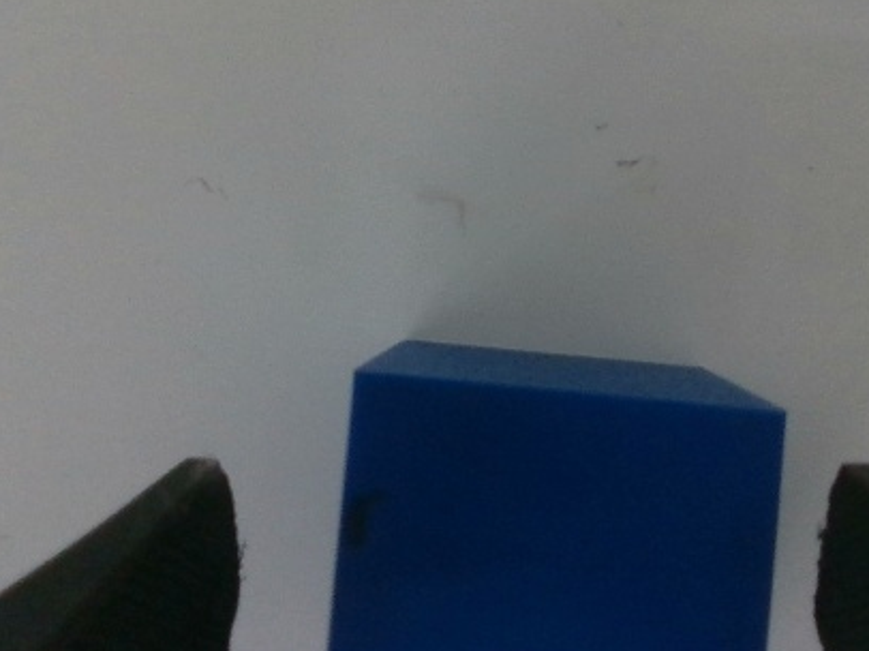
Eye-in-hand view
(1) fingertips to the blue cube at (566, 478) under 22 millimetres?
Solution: Yes.
